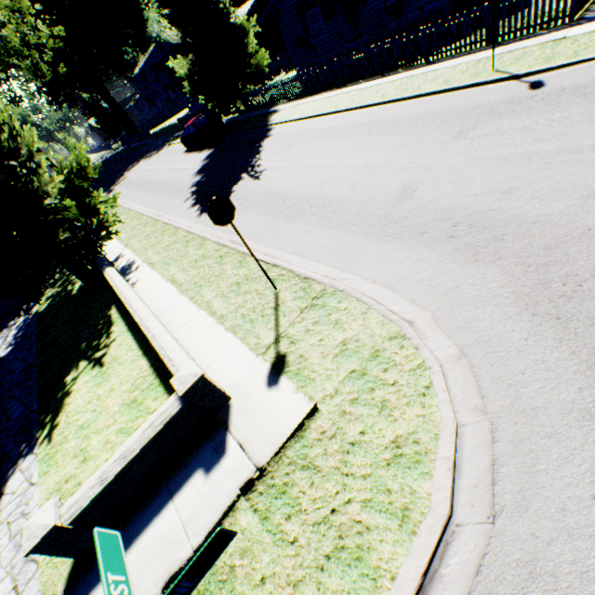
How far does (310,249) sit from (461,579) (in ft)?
19.8

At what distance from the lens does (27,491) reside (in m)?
5.78

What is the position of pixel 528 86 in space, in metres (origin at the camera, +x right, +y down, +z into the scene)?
(6.33, -5.77, 8.15)

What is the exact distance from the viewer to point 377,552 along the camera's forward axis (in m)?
2.98

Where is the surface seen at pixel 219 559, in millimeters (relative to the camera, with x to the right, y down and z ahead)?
(-921, 3105, 3529)

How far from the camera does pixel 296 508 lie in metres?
3.55

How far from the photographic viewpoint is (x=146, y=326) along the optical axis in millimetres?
6418

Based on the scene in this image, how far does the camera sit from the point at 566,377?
3.37m

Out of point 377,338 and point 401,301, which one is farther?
point 401,301

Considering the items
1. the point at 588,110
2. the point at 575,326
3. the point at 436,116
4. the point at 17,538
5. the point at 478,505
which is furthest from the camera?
the point at 436,116

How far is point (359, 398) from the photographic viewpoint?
4.13 metres

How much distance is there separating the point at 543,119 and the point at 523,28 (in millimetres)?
6881

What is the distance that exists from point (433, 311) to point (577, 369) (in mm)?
1755

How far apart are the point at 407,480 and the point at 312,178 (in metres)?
9.13

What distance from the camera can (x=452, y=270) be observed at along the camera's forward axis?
5.04m

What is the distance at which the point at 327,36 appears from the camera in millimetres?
19688

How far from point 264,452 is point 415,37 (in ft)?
55.4

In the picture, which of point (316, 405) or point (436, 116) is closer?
point (316, 405)

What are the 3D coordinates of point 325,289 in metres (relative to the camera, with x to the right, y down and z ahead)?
(0.56, -0.16, 5.92)

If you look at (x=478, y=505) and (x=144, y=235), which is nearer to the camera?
(x=478, y=505)

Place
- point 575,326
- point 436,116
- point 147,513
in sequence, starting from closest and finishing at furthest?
point 575,326 < point 147,513 < point 436,116

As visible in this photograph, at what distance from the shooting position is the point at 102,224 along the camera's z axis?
10.8 m

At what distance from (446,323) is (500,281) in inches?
42.7
